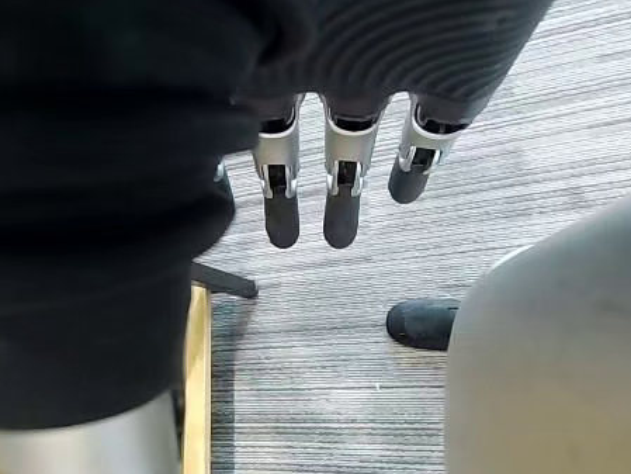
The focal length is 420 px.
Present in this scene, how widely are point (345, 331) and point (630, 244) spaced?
0.47 meters

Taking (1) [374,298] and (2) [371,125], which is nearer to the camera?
(2) [371,125]

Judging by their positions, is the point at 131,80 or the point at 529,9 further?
the point at 529,9

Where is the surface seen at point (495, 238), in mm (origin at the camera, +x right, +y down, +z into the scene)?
(227, 3, 536)

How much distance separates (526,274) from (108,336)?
0.14 meters

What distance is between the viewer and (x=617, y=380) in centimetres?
11.2

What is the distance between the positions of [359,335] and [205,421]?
0.747 ft

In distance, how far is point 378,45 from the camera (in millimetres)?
83

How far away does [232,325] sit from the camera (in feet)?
2.08

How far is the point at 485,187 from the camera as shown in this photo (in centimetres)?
55.3

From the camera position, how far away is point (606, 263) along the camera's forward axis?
0.417 feet

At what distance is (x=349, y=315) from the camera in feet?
1.90

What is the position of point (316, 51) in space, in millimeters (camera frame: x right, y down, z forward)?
(0, -35, 83)

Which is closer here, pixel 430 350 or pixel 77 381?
pixel 77 381

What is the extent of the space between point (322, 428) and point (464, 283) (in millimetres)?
269

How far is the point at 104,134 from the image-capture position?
0.166ft

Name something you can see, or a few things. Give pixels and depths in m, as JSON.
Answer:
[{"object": "grey carpet", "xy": [581, 118], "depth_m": 0.532}, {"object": "pale rounded seat", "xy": [620, 400], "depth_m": 0.110}]

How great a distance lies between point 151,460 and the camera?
75 mm
